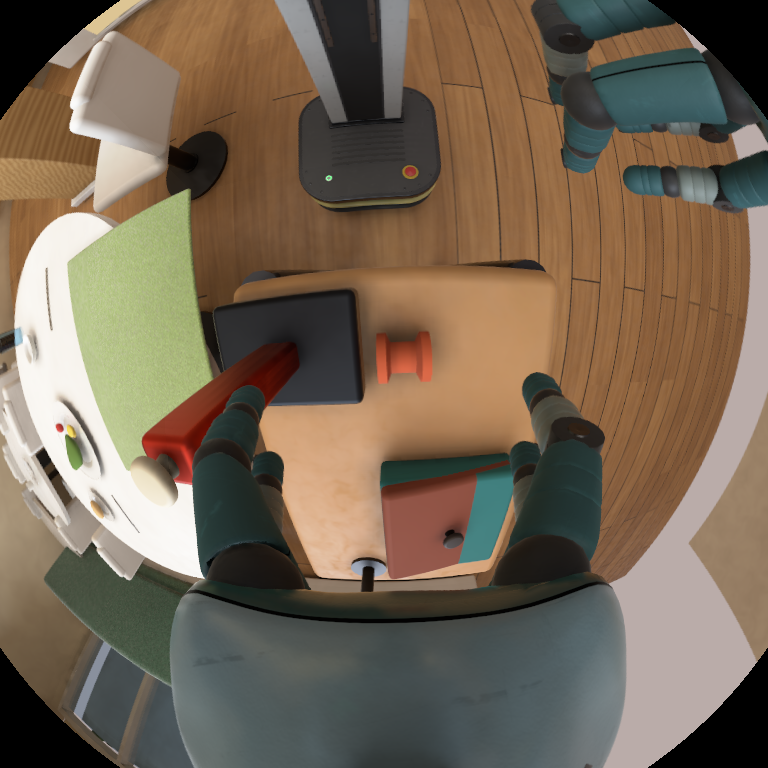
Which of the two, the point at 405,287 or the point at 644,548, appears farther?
the point at 644,548

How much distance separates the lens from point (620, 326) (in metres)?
1.05

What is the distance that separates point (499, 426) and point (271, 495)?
313 millimetres

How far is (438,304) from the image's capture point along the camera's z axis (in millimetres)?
289

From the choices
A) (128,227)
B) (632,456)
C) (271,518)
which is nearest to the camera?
(271,518)

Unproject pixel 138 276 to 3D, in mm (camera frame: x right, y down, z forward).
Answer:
(-408, -179, 316)

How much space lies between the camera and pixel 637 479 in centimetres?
146.0

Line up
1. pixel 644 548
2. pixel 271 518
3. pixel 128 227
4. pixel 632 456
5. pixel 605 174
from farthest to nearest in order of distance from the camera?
pixel 644 548, pixel 632 456, pixel 605 174, pixel 128 227, pixel 271 518

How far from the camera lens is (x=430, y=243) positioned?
96.6cm

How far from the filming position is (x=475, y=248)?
0.97 metres

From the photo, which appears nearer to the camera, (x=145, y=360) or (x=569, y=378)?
(x=145, y=360)

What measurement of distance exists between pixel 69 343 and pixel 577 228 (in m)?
1.79

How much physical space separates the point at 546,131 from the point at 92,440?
2003 mm

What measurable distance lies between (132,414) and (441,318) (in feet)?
2.02

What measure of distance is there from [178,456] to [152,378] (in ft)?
1.41

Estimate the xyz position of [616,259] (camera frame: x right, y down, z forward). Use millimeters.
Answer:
(1111, -595, 922)

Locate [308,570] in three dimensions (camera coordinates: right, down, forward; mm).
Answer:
(-592, 1462, 1811)

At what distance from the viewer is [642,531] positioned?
5.888ft

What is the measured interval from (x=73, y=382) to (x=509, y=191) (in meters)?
1.58

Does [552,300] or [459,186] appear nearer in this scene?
[552,300]

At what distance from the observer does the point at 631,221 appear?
0.83m

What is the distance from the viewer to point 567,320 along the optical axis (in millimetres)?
1056

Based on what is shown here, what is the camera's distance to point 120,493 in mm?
548
